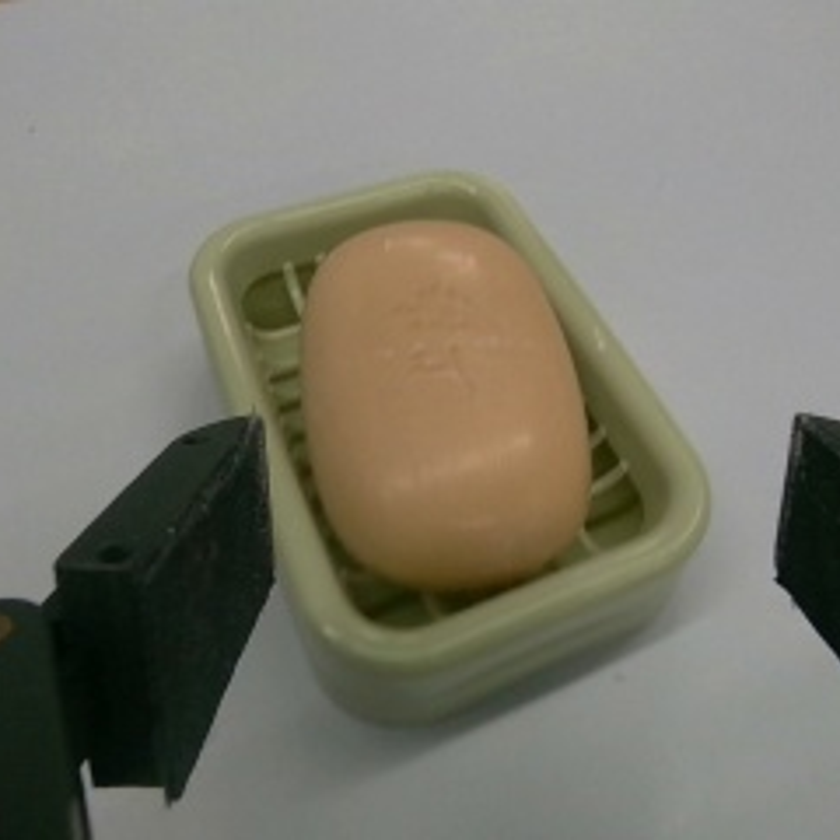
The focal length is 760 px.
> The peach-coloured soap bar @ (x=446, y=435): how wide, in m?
The peach-coloured soap bar @ (x=446, y=435): about 0.055 metres.
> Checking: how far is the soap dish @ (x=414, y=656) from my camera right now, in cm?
I'd estimate 13.1 centimetres.
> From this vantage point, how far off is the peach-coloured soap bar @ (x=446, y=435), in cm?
I'd estimate 14.2 centimetres.
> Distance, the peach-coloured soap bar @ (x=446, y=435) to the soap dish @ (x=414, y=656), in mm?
Approximately 40 millimetres.
